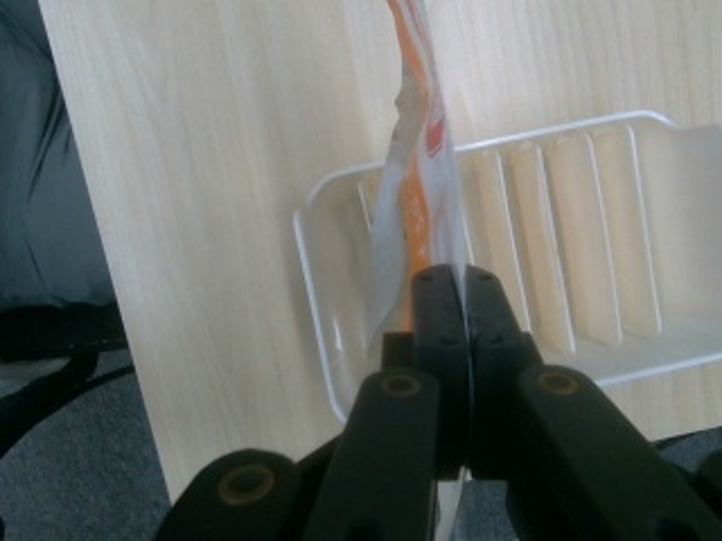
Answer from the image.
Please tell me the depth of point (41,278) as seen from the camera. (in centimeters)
Roughly 42.0 cm
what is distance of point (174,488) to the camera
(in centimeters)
Roughly 36.3 cm
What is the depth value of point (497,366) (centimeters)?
Roughly 7.8 cm
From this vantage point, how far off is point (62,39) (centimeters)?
Roughly 33.3 cm
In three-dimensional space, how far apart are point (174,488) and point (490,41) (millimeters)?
Roughly 383 mm
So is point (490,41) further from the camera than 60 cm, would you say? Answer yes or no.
No
